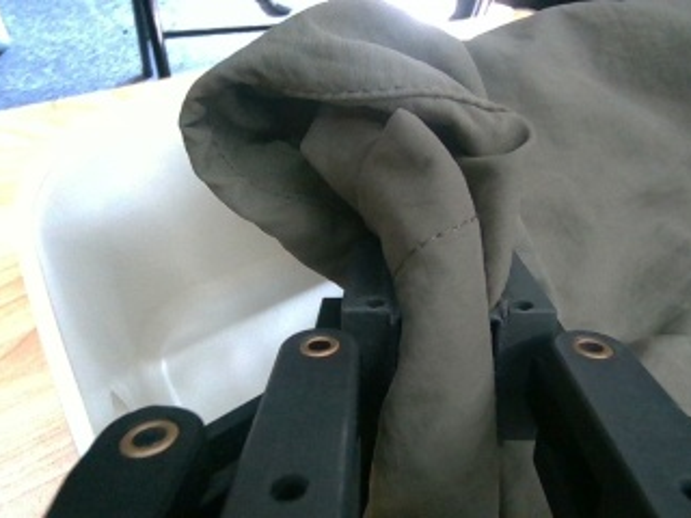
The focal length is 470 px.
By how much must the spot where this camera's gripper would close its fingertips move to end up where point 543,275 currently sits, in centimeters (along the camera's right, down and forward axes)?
(3.8, -0.3, 1.8)

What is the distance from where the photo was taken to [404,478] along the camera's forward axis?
72 mm

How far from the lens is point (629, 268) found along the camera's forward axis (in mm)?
147

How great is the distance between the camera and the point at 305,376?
0.067 m

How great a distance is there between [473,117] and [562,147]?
9.1 centimetres

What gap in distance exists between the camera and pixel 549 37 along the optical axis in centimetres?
16.5

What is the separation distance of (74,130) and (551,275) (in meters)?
0.241

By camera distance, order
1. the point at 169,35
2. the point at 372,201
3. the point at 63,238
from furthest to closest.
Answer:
the point at 169,35 → the point at 63,238 → the point at 372,201

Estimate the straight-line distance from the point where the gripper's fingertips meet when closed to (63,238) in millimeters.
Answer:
91

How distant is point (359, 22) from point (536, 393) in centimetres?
8.0

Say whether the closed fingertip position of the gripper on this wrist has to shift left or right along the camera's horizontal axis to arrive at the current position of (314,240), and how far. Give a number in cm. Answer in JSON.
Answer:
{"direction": "left", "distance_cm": 2.6}

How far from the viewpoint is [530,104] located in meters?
0.160

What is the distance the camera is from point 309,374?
0.068m

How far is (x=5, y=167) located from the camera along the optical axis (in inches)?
9.16

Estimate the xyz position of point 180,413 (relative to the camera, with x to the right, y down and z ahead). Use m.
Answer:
(-0.022, 0.021, 0.065)

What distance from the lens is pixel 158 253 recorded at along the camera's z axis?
17.5 centimetres

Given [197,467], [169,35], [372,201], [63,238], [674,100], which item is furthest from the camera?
[169,35]

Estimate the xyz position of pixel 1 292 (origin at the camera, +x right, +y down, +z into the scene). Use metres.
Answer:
(-0.137, 0.013, 0.198)

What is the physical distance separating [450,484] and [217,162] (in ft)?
0.241

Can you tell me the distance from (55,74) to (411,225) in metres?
1.338

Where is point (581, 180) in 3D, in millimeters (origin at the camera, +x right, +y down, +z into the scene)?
(83, -28, 157)

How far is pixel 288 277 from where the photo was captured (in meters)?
0.215

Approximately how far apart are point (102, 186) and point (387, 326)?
0.101 metres

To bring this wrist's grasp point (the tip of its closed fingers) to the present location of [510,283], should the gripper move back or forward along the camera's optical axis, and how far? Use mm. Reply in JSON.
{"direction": "back", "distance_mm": 26}

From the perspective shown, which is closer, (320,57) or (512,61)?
(320,57)

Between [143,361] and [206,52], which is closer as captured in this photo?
[143,361]

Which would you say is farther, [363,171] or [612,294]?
[612,294]
